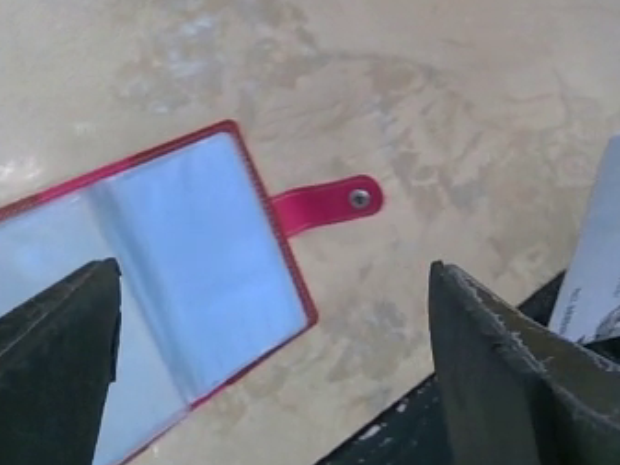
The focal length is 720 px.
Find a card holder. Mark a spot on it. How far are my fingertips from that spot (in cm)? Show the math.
Where the fingertips would meet: pixel (271, 275), depth ~ 14.8 cm
Card holder: pixel (192, 225), depth ~ 29.7 cm
Ahead = object depth - fingertip depth = 29.7 - 14.8 = 14.9 cm
Right of the fingertips ~ -4.1 cm
Down from the fingertips ~ 0.4 cm
Distance = sqrt(ahead**2 + right**2 + down**2) = sqrt(14.9**2 + (-4.1)**2 + 0.4**2) = 15.5 cm
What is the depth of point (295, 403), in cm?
32.5
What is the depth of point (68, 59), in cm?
28.4
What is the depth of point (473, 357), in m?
0.11
